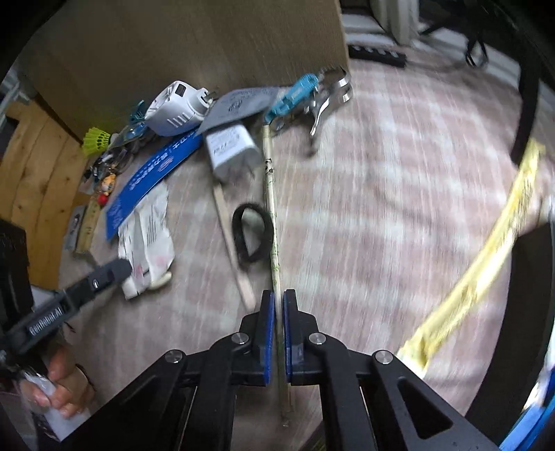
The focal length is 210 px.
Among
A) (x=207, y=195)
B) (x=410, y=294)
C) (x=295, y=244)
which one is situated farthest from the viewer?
(x=207, y=195)

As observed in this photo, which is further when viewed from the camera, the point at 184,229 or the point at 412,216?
the point at 184,229

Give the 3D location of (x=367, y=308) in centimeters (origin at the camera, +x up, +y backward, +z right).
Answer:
(-4.0, -10.8, 5.0)

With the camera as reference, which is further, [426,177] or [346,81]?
[346,81]

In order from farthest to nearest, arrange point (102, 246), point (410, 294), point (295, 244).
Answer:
point (102, 246) > point (295, 244) > point (410, 294)

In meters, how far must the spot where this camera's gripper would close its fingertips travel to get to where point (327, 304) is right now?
0.03

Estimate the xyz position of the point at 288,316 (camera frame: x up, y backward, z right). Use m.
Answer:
(-0.037, -0.095, 0.005)

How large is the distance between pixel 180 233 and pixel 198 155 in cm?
7.6

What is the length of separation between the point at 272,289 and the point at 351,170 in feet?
0.30

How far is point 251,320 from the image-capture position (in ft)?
0.30

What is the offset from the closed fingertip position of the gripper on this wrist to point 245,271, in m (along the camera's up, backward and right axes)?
(0.014, -0.009, -0.022)

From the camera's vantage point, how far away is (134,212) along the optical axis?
18.8cm

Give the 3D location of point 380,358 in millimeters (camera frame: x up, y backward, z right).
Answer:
(-44, -62, 37)

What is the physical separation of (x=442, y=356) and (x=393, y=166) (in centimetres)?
12.4

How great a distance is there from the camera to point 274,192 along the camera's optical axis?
14.5 cm

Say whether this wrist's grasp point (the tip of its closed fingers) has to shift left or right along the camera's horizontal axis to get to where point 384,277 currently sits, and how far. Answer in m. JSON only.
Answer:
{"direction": "right", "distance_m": 0.059}

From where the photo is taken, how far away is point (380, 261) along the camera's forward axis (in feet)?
0.37

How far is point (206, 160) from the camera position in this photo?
0.18 meters

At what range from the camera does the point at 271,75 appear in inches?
6.28

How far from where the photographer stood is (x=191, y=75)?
169 millimetres

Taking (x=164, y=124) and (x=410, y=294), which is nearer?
(x=410, y=294)

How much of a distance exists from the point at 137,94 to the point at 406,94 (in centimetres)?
31.0

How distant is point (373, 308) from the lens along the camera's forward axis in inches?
4.19

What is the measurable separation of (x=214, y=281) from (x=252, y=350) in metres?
0.08

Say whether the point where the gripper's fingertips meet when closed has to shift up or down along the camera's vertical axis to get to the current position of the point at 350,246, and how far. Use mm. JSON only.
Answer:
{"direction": "up", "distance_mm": 31}

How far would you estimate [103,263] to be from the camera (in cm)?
20.9

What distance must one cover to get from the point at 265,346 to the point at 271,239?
70 millimetres
